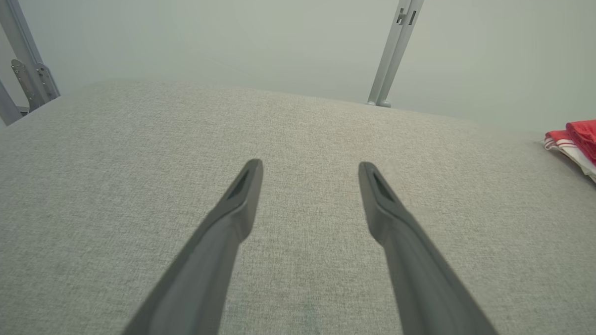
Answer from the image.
### How long would a straight line from the surface at 367,149 to the surface at 116,317 be?
Looks like 26.7cm.

### the camera and the surface at 202,149 less than 10cm apart? Reply YES or NO.
NO

### Could you estimate how far the surface at 69,10 is from the camera?
About 55.5cm from the camera.

### Of the surface at 367,149 and the surface at 116,317, which has the smaller depth?
The surface at 116,317 sits closer.

### Tell me the distance from the viewpoint to the surface at 456,203.
It's about 24.0cm away.

